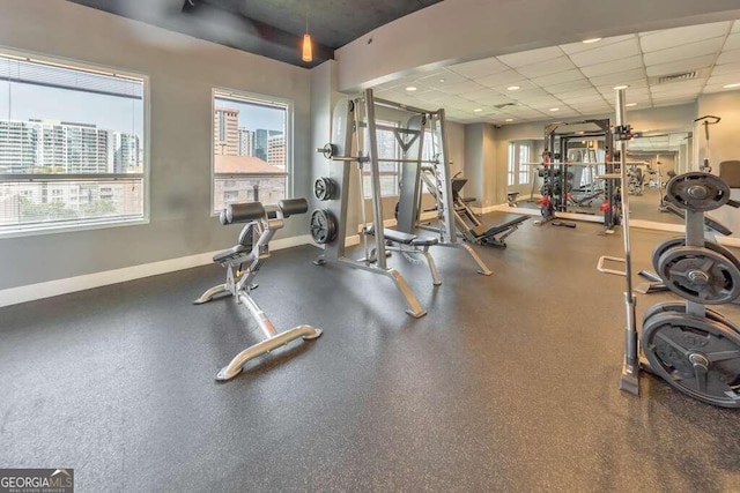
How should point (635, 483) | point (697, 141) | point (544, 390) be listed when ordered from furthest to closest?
1. point (697, 141)
2. point (544, 390)
3. point (635, 483)

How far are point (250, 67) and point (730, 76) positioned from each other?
683 cm

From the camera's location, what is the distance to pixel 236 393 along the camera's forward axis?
196 cm

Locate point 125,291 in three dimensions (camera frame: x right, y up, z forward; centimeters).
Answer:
(-254, -47, 362)

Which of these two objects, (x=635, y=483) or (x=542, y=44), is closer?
(x=635, y=483)

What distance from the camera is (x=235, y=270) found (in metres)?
3.25

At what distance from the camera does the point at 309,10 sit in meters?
3.97

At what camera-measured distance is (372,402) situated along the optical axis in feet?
6.16

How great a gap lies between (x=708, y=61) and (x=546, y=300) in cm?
389

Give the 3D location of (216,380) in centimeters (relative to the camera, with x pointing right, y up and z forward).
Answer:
(-91, -80, 208)

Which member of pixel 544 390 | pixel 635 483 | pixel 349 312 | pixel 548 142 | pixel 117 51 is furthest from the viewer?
pixel 548 142

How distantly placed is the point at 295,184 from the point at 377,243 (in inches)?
102

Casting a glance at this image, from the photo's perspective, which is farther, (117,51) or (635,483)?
(117,51)

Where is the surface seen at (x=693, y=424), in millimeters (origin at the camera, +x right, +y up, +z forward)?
(1572, -866, 1698)

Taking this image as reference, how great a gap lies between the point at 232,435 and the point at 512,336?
6.59 feet

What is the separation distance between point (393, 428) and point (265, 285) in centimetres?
252

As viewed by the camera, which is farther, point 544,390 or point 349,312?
point 349,312

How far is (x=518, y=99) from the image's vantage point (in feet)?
21.6

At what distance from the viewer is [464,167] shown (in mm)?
10242

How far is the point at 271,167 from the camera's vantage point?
5.31 meters

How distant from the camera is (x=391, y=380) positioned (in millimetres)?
2080

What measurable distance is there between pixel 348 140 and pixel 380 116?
3698 millimetres

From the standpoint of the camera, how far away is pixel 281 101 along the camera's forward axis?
17.2 feet
